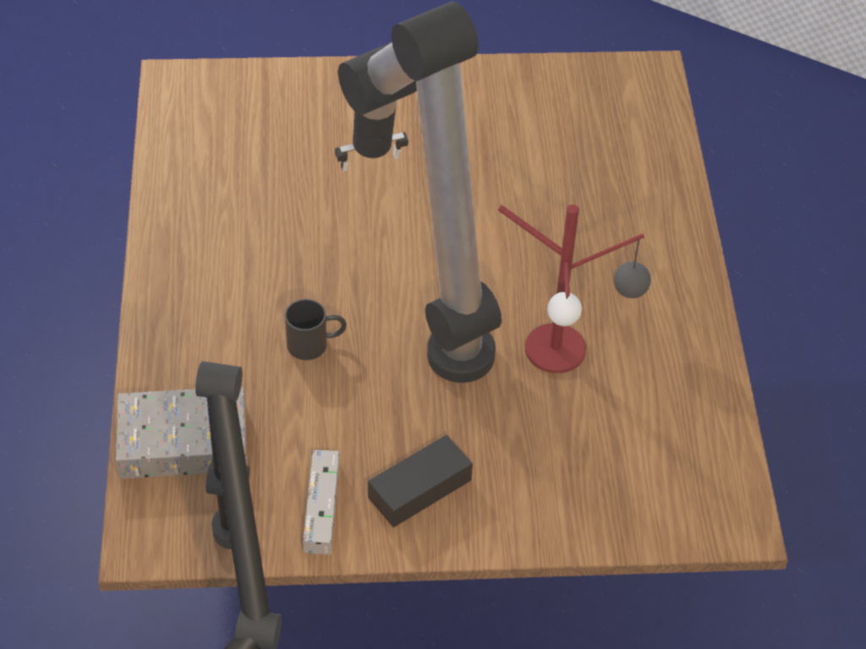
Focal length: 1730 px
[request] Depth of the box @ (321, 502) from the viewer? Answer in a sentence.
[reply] The picture puts the box @ (321, 502) at a depth of 288 cm.
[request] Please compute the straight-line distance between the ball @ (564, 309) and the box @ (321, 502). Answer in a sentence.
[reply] A string stretched from the ball @ (564, 309) to the box @ (321, 502) would measure 52 cm.
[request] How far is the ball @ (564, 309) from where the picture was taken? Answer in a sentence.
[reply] Measured from the camera, the ball @ (564, 309) is 286 cm away.
